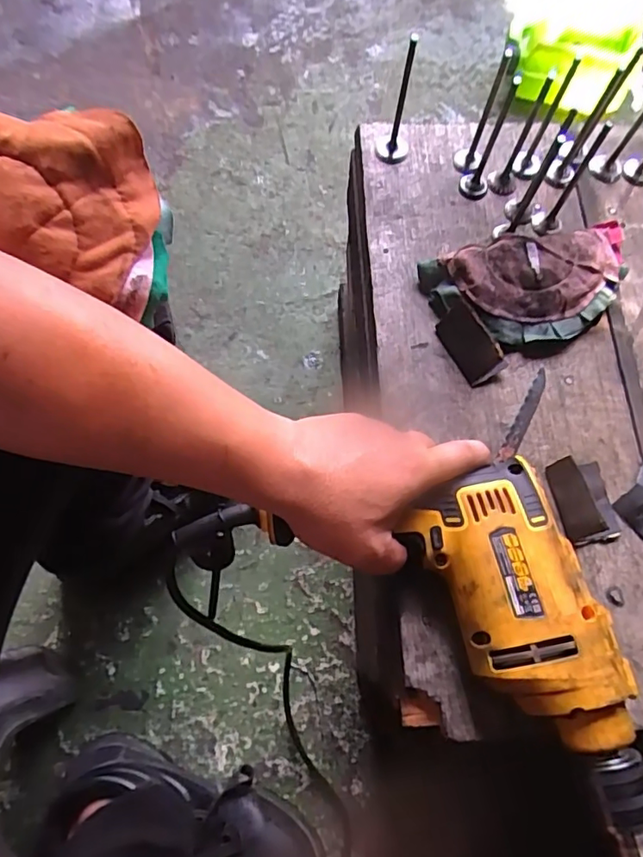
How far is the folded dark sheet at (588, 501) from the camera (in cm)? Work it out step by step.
Endpoints: (567, 456), (598, 543)
Real size: about 6.7 cm
Size in the image = sqrt((598 - 567)^2 + (543 - 456)^2) = 92 px
Focal length: about 550 px
Distance from the camera = focal length * real size / size in the image = 550 * 6.7 / 92 = 40.1 cm
